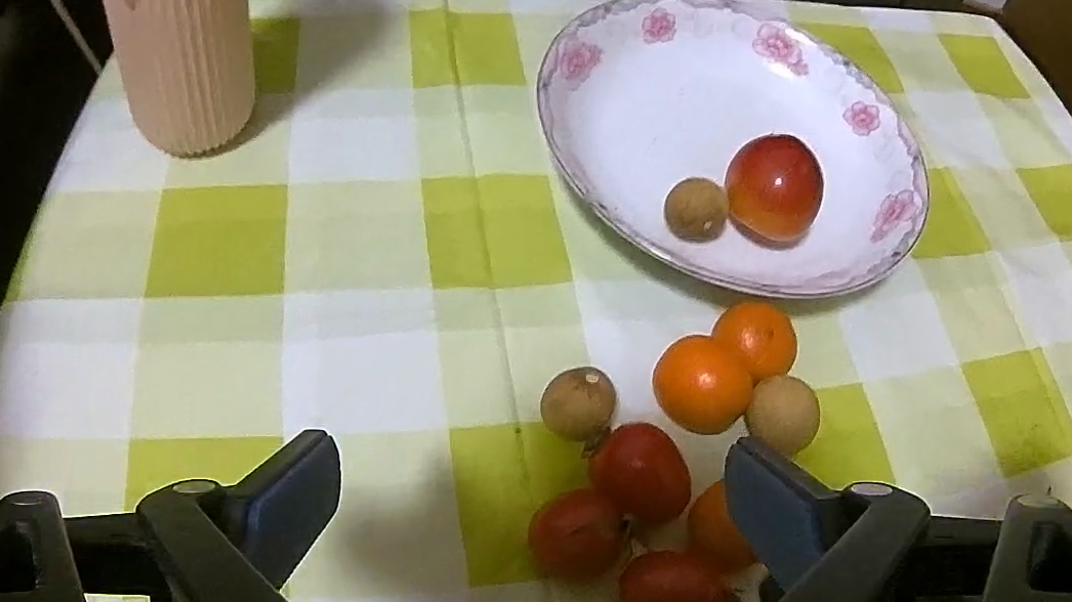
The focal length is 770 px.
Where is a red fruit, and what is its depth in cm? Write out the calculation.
Pixel: (638, 465)
Edges: (617, 504), (674, 441)
Size in the image = sqrt((674 - 617)^2 + (504 - 441)^2) = 85 px
Actual size: about 2.7 cm
Distance from the camera = focal length * actual size / size in the image = 770 * 2.7 / 85 = 24.5 cm
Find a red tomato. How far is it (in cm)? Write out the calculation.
Pixel: (576, 539)
Edges: (531, 551), (624, 521)
Size in the image = sqrt((624 - 531)^2 + (551 - 521)^2) = 98 px
Actual size: about 2.9 cm
Distance from the camera = focal length * actual size / size in the image = 770 * 2.9 / 98 = 22.8 cm
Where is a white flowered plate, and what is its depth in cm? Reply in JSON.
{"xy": [655, 90], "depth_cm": 35.6}
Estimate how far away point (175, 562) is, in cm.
7.8
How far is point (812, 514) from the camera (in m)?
0.101
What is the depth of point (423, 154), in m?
0.323
